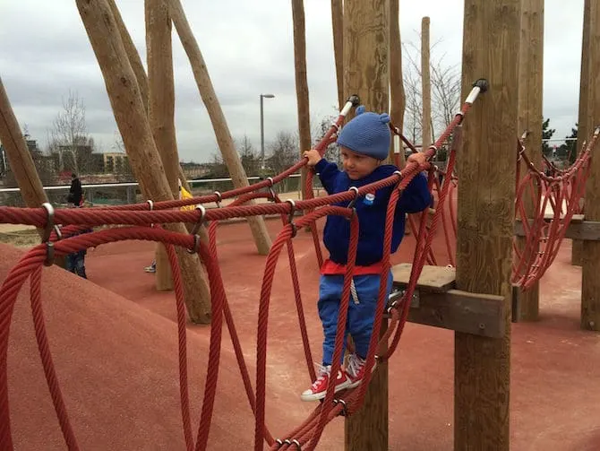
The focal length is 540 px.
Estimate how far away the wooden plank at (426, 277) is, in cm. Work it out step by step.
Edge pixels: (392, 274), (455, 279)
True span ≈ 29.1 cm
Span in pixels = √((455 − 392)² + (279 − 274)²) = 63 px
Depth = focal length × true span / span in pixels = 540 × 29.1 / 63 = 249.4 cm
